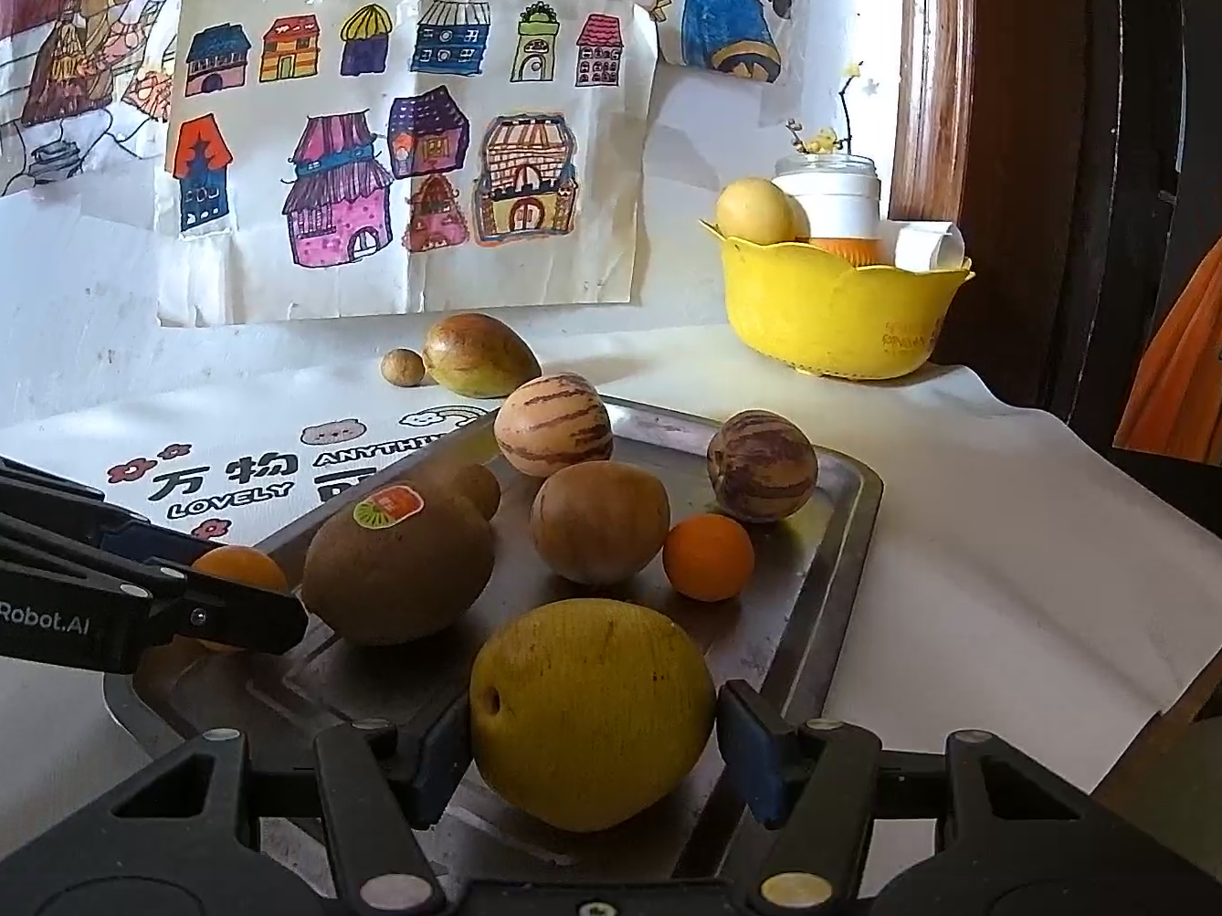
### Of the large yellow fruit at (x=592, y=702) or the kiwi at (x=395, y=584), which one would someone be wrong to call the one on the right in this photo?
The kiwi

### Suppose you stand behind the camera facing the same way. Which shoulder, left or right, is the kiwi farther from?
Right

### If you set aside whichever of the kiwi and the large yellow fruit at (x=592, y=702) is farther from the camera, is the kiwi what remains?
No

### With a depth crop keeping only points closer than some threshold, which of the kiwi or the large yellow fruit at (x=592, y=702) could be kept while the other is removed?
The large yellow fruit

